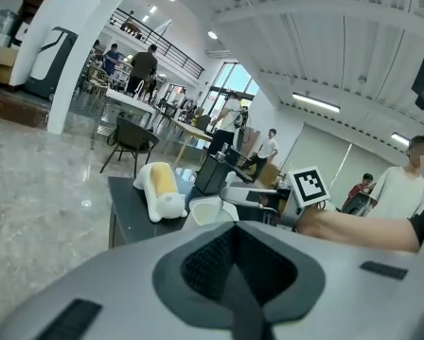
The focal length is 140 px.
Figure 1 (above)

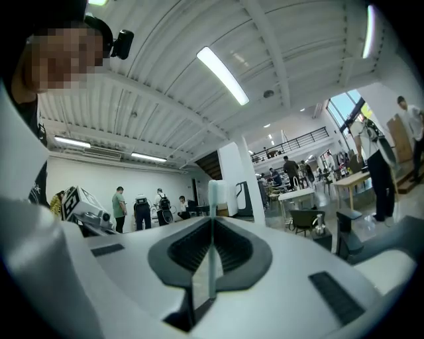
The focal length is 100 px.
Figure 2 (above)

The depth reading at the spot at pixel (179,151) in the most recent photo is 341.4 cm.
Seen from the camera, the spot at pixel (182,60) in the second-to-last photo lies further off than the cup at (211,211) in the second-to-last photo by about 572.1 cm.
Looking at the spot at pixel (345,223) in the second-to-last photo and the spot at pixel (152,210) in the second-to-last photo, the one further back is the spot at pixel (152,210) in the second-to-last photo.
